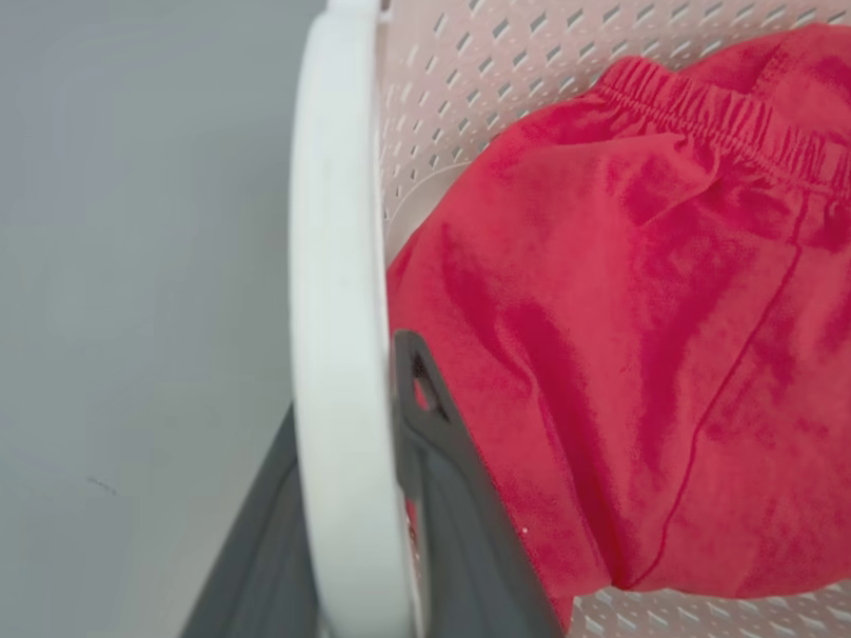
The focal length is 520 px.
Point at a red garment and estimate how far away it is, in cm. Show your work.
Pixel: (709, 279)
Edges: (682, 73), (751, 596)
Size in the image = √((751 - 682)² + (596 - 73)²) = 528 px
Actual size ≈ 15.7 cm
Depth = focal length · actual size / size in the image = 520 · 15.7 / 528 = 15.5 cm
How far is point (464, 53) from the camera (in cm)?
14.0
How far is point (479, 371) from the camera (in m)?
0.16
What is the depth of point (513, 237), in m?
0.15
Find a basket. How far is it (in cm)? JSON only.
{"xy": [489, 37], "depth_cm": 13.9}
